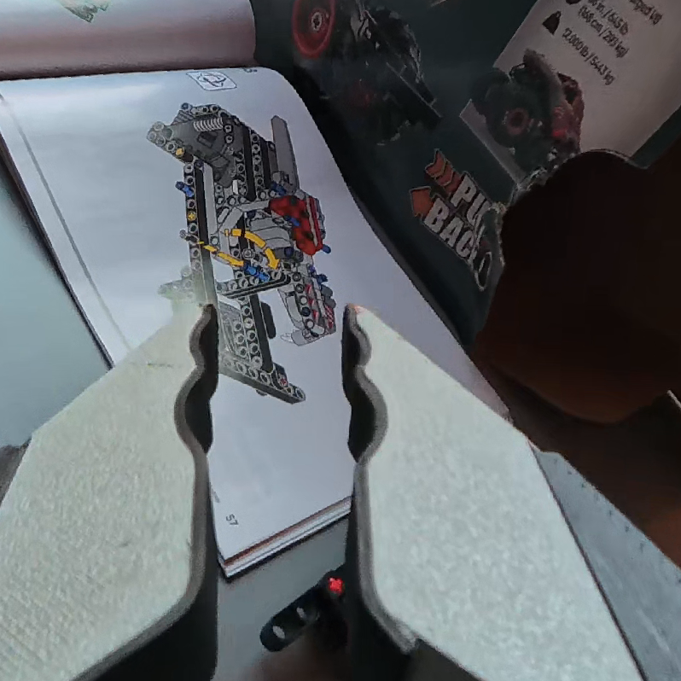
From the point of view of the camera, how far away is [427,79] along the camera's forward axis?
0.827 ft

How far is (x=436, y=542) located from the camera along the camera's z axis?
3.18 inches

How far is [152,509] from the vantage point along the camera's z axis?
82 mm

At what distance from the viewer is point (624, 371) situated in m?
0.28

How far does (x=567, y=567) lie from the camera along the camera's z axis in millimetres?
79

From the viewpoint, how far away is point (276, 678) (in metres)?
0.17

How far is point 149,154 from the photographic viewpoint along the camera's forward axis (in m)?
0.24

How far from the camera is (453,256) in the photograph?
0.26 metres

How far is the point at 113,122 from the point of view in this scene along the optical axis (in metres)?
0.24
